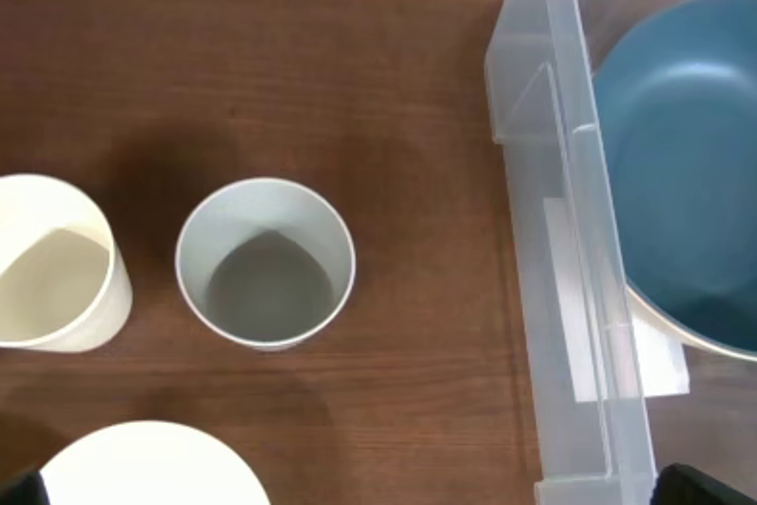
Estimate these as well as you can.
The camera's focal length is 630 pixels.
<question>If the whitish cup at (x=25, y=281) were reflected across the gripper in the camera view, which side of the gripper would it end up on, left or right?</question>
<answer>Right.</answer>
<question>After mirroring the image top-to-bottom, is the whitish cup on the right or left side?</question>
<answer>Left.</answer>
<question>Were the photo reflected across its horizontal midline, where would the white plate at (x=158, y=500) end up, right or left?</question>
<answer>Left.</answer>
